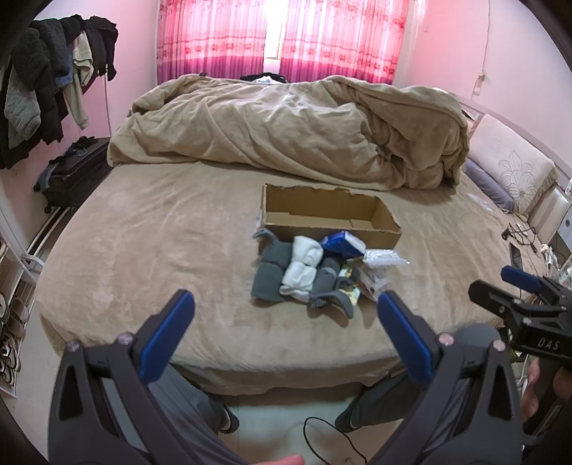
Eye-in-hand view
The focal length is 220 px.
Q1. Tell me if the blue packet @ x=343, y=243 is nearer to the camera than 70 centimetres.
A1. Yes

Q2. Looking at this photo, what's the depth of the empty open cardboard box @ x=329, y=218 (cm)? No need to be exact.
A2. Around 47 centimetres

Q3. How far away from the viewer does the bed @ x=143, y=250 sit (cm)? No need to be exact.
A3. Around 34 centimetres

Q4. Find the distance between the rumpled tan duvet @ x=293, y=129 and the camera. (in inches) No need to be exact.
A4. Around 21 inches

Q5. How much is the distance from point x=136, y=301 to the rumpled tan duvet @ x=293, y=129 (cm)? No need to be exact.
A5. Around 53 centimetres

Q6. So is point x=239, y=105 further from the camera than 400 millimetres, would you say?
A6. Yes

